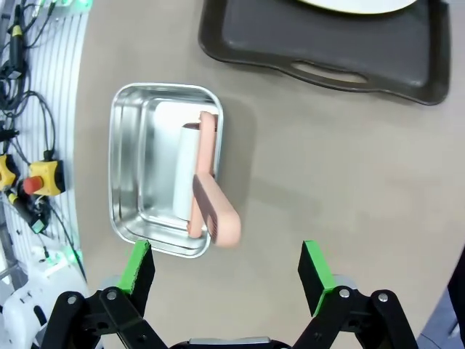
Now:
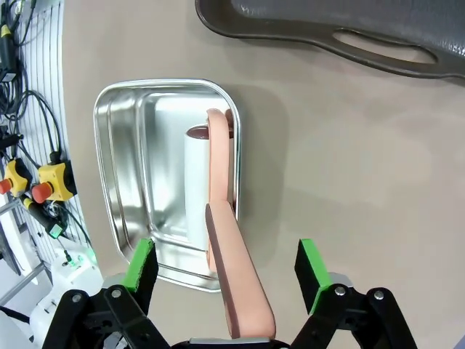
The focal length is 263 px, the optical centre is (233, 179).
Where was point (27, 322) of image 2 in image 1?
[1, 312]
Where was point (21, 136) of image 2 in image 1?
[17, 132]
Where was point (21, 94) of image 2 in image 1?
[22, 93]
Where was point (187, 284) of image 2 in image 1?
[167, 252]
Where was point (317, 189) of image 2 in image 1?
[276, 178]
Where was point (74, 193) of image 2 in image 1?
[62, 190]
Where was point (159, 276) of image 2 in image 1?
hidden
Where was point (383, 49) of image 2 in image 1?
[329, 75]
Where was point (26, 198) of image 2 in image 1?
[11, 193]
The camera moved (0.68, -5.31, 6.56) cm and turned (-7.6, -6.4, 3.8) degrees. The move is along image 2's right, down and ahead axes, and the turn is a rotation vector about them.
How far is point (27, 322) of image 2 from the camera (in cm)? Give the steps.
Same point in image 1: (1, 312)
Lens distortion: too large to triangulate
Estimated depth ≈ 41.9 cm
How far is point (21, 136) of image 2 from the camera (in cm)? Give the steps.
Same point in image 1: (17, 132)
Lens distortion: too large to triangulate
Estimated depth ≈ 48.8 cm
